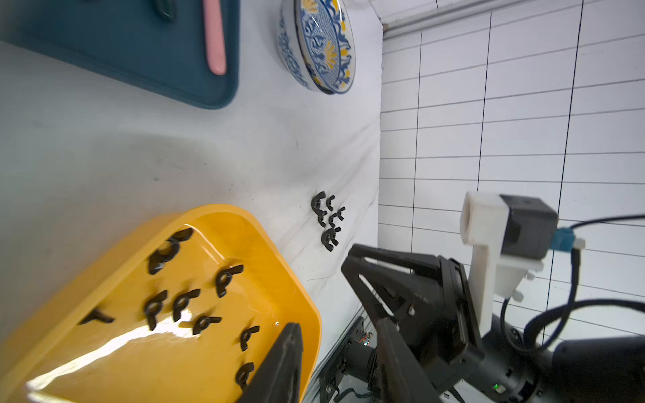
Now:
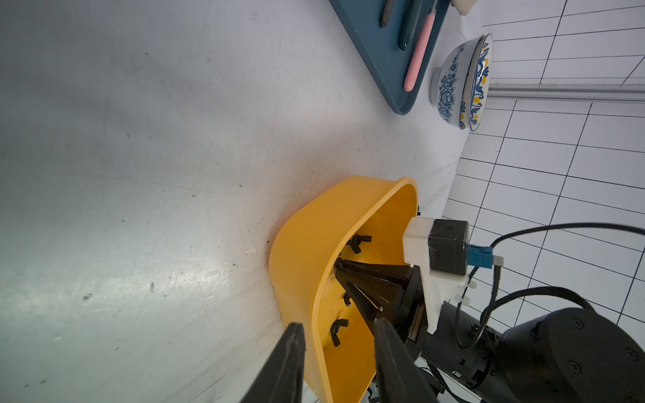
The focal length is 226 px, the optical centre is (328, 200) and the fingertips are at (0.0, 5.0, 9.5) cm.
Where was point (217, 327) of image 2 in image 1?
out of view
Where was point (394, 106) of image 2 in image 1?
[202, 101]
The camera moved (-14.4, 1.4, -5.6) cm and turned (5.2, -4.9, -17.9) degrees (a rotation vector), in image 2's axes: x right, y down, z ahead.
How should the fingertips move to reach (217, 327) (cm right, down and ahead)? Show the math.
In image 1: out of view, so can't triangulate
Estimated depth ≈ 16.7 cm
Right of the camera ≈ -8.3 cm
Down from the camera ≈ 8.8 cm
From the fingertips = (right, down, depth) − fingertips = (-8.3, 8.8, 16.7) − (0.0, 5.0, 9.5) = (-8.3, 3.8, 7.2) cm
Would closing now pinch that exact spot? no
